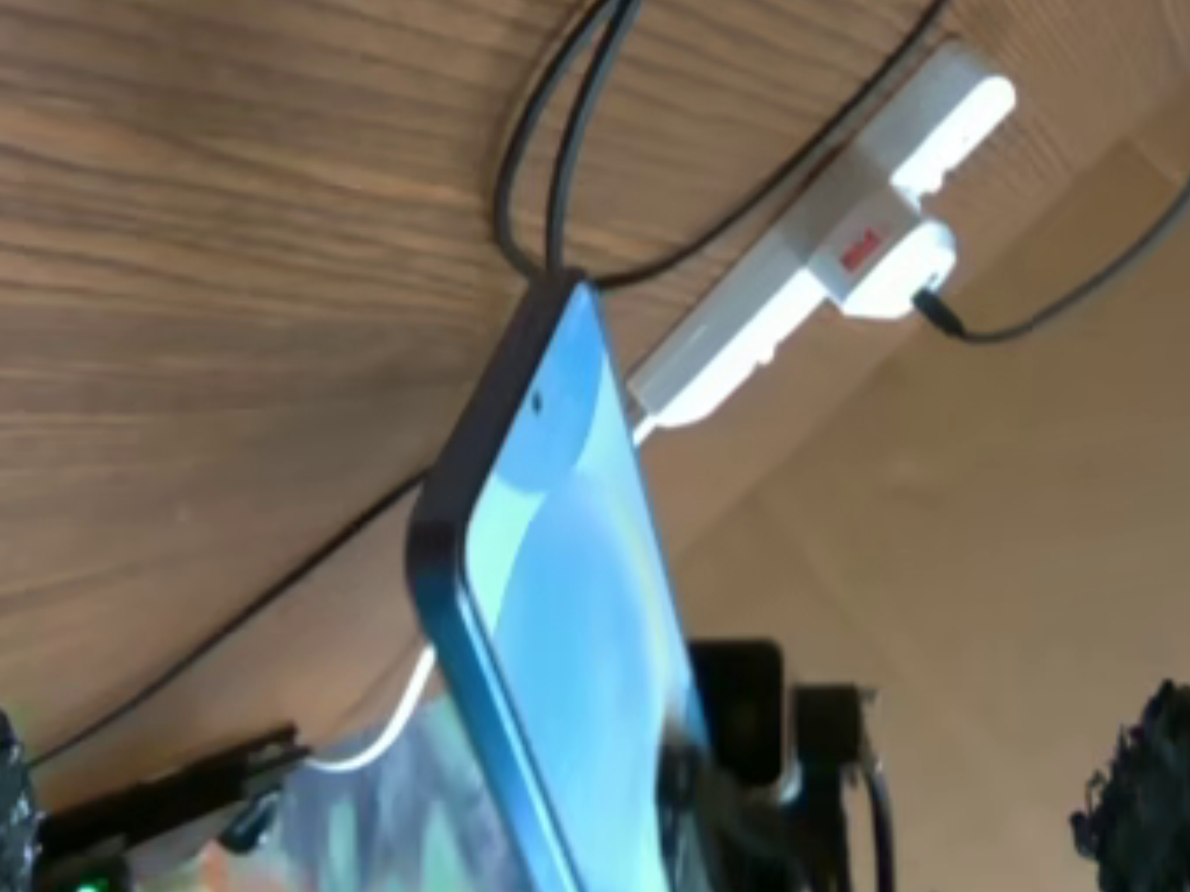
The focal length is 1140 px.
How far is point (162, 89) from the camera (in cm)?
21.8
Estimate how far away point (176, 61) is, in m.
0.216
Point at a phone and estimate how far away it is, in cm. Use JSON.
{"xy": [533, 547], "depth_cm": 15.9}
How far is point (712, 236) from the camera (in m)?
0.445
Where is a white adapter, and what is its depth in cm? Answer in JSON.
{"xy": [852, 250], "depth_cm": 44.9}
